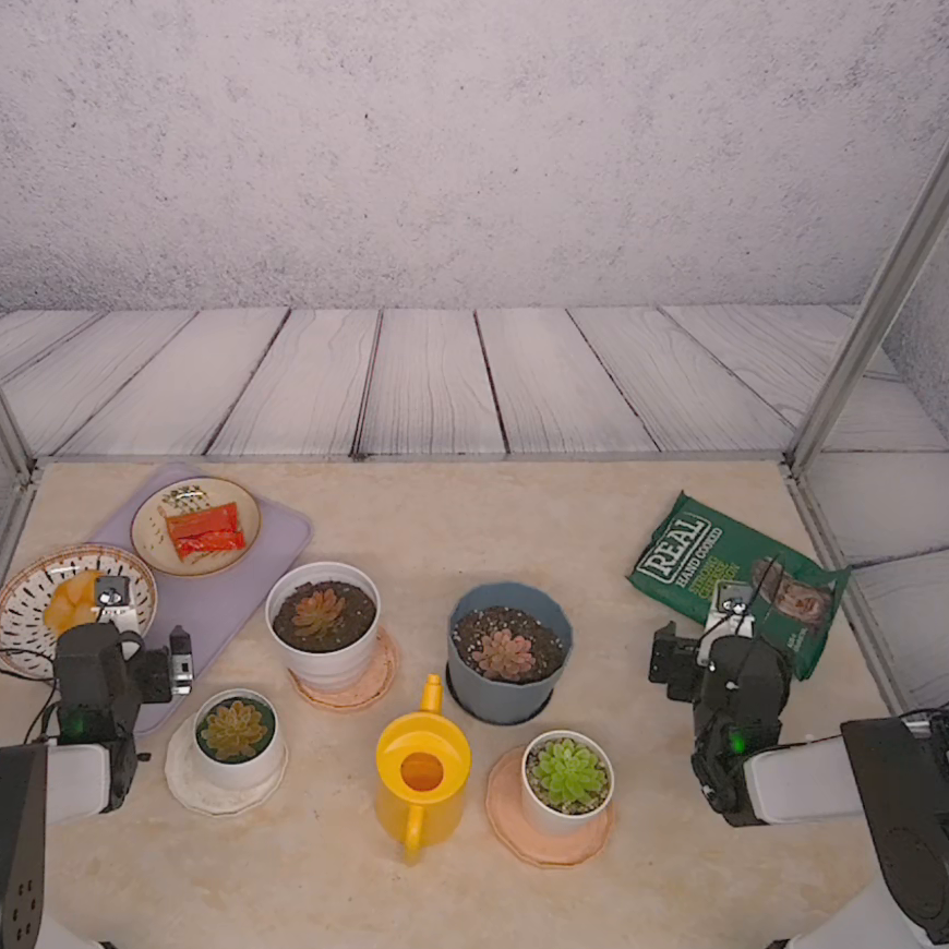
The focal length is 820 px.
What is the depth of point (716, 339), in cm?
111.2
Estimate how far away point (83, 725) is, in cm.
74.0
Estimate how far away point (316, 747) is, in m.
0.93
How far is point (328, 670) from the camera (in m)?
0.92
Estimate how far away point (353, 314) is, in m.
1.08
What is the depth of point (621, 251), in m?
1.02
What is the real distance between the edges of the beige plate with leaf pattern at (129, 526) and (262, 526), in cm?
18.4
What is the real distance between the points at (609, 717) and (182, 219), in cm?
77.7
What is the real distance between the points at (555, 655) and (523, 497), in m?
0.33
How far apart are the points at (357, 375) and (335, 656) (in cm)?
44.1
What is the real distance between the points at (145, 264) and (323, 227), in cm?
23.0
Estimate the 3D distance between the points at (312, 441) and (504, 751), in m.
0.55
